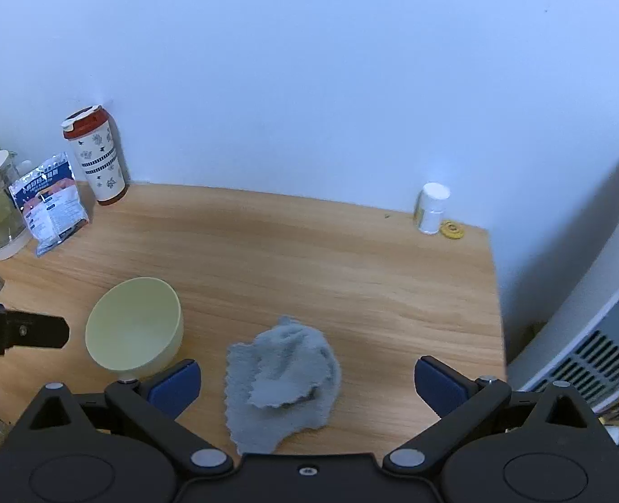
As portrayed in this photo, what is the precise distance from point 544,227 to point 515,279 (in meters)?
0.136

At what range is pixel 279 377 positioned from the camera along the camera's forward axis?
0.315 metres

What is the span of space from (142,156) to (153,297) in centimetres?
34.8

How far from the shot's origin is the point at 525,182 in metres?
0.423

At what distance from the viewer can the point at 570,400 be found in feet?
0.213

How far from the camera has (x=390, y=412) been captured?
12.29 inches

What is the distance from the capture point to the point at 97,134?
47.6 cm

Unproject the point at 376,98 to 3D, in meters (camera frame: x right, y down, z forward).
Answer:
(0.088, -0.206, 0.410)

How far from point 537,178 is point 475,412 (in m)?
0.481

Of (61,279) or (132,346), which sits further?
(61,279)

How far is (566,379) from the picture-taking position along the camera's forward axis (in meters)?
0.355

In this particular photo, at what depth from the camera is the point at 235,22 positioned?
0.367 meters

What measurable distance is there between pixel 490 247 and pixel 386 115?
25.9 centimetres

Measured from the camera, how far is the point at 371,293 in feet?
1.386

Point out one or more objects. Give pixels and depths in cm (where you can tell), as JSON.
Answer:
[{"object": "wooden table", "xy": [312, 259], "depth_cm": 46.4}, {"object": "white appliance", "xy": [606, 323]}, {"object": "small white bottle", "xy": [433, 208], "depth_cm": 46.0}, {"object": "crumpled grey cloth", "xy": [282, 376], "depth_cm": 31.3}, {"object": "printed pouch", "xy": [48, 201], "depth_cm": 47.1}, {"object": "red-lidded tumbler", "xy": [95, 158], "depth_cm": 49.8}]

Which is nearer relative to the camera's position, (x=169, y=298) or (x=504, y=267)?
(x=169, y=298)

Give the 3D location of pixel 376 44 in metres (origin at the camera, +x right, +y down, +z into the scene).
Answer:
(0.082, -0.260, 0.355)

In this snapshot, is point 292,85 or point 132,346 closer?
point 132,346
